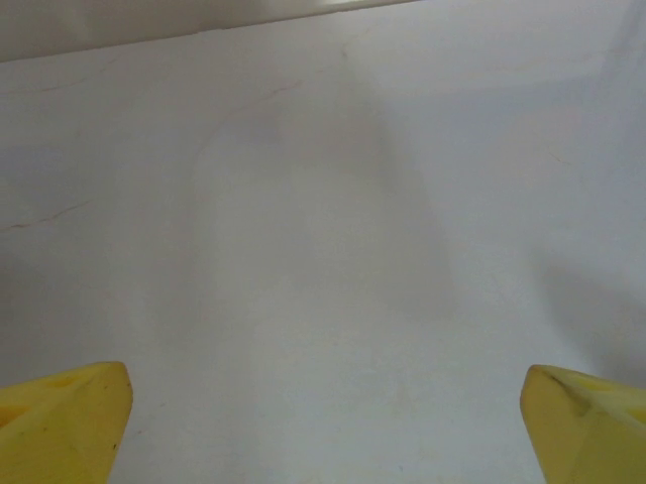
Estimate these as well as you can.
In this picture, how far from the camera is the spot at pixel (x=476, y=350), in mm? A rough figure will do.
=> 153
Let me know how far beyond the spot at pixel (x=133, y=449) the spot at pixel (x=404, y=236) sits along the viewing direction. (Unit: mm) A rough figure will do.
=> 44
Is the spot at pixel (x=539, y=124) nearer than 300mm to the camera or not? Answer yes or no.
=> yes
I want to know how far the spot at pixel (x=37, y=53) is from the camera. (Unit: mm) A rough figure will do.
=> 419
Tell me the distance between the camera and the spot at pixel (x=169, y=184). (Unit: mm) A rough figure will do.
=> 242
please estimate depth for the spot at pixel (x=543, y=272)
(Unit: mm) A rough figure will do.
=> 170
Work out how far the spot at pixel (x=133, y=449) is from the spot at pixel (x=539, y=124). (Unit: mm) A rough figure will do.
=> 259
